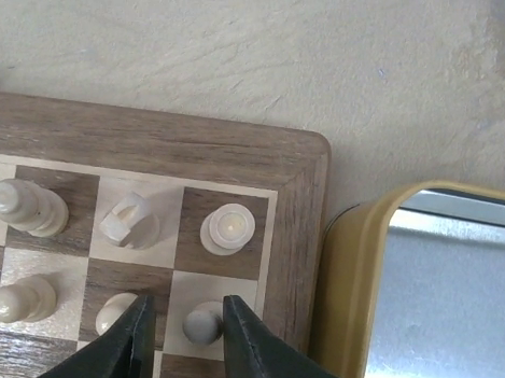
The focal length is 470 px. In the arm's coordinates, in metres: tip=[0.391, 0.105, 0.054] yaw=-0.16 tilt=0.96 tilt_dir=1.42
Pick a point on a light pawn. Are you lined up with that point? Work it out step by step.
Light pawn: at (204, 322)
Going straight down, the gripper lands at: (190, 302)
Offset right in the picture ≈ 0.005 m
Offset up in the picture ≈ -0.006 m
Picture right, in the arm's axes = (cos(yaw), sin(yaw)) = (cos(-0.16), sin(-0.16)) = (0.987, -0.159)
Picture up, in the arm's axes = (-sin(yaw), cos(yaw)) = (0.159, 0.987)
Move = offset right * picture right + offset up * picture up = 0.005 * (0.987, -0.159) + (-0.006) * (0.159, 0.987) = (0.004, -0.007) m
Goal = tip + move = (0.391, 0.105) + (0.004, -0.007) = (0.395, 0.098) m
Distance to move = sqrt(0.004^2 + (-0.007)^2) = 0.008 m
Lined up (within 0.02 m)? 0.008 < 0.02, so yes
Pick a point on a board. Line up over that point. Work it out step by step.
Board: at (53, 125)
Going straight down, the gripper lands at: (190, 302)
Offset right in the picture ≈ -0.049 m
Offset up in the picture ≈ 0.064 m
Picture right, in the arm's axes = (cos(yaw), sin(yaw)) = (cos(-0.16), sin(-0.16)) = (0.987, -0.159)
Picture up, in the arm's axes = (-sin(yaw), cos(yaw)) = (0.159, 0.987)
Move = offset right * picture right + offset up * picture up = -0.049 * (0.987, -0.159) + 0.064 * (0.159, 0.987) = (-0.038, 0.071) m
Goal = tip + move = (0.391, 0.105) + (-0.038, 0.071) = (0.353, 0.176) m
Distance to move = sqrt((-0.038)^2 + 0.071^2) = 0.081 m
Lined up to begin with (within 0.02 m)? 0.081 >= 0.02, so no
